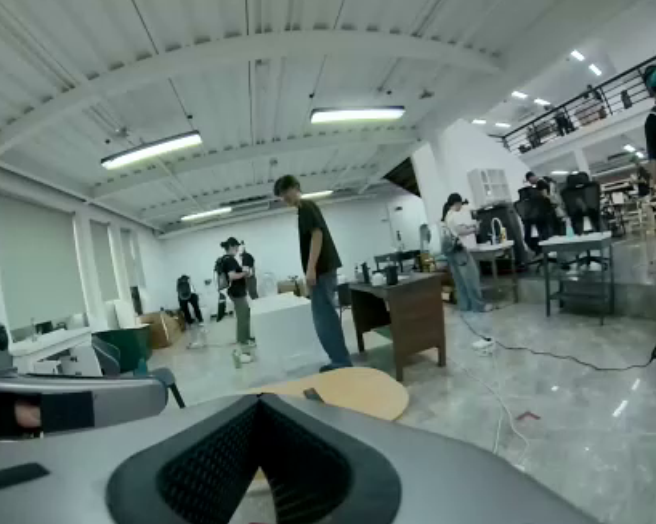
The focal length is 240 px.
What is the depth value of the point at (291,324)? Use centimetres. 263 cm
What distance separates the point at (361,149) from the camera? Use centimetres. 455 cm
Give me the range from the camera to the point at (364,178). Use centimetres. 544 cm
What's the length of the vector from the point at (448,221) to the point at (361,149)? Use centimetres. 236 cm
How much farther into the scene does the point at (206,316) lie than the point at (380,359)? Use centimetres. 228 cm
What's the camera depth reading for the point at (321,305)? Use centimetres. 197 cm
I'm wondering how far the point at (291,324) is from the point at (380,359). Use centimetres. 102 cm
